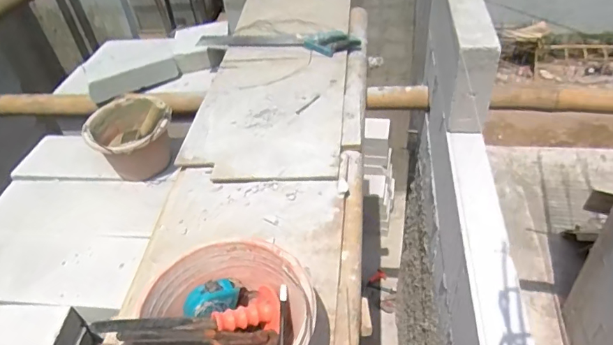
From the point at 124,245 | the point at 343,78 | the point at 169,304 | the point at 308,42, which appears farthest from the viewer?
the point at 308,42

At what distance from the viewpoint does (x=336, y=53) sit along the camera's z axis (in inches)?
55.38

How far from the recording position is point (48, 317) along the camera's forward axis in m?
1.040

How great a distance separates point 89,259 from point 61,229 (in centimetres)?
14.4

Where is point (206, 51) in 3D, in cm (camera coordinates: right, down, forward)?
(-35.5, -43.0, 163.4)

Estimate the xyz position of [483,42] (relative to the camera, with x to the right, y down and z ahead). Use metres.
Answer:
(0.329, -0.241, 0.857)

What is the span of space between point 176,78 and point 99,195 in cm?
54.0

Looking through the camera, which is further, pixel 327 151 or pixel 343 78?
pixel 343 78

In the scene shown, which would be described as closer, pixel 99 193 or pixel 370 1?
pixel 99 193

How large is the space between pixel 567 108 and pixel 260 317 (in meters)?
1.076

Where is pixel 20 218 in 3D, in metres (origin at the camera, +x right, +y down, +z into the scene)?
(-0.786, 0.126, 1.266)

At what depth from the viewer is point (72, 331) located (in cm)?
103.0

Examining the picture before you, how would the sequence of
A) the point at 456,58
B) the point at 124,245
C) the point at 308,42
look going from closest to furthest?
the point at 456,58 → the point at 124,245 → the point at 308,42

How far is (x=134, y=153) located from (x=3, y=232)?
1.312 feet

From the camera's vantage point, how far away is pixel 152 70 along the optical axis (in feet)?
5.360

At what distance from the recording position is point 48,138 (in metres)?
1.556

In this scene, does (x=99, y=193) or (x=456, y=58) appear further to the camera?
(x=99, y=193)

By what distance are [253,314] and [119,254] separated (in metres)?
0.590

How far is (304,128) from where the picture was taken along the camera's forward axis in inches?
43.17

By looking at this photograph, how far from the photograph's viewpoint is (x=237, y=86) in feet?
4.282

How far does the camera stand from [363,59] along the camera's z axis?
1.392 metres

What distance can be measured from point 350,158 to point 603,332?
1.850 m

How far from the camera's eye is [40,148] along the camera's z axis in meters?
1.533
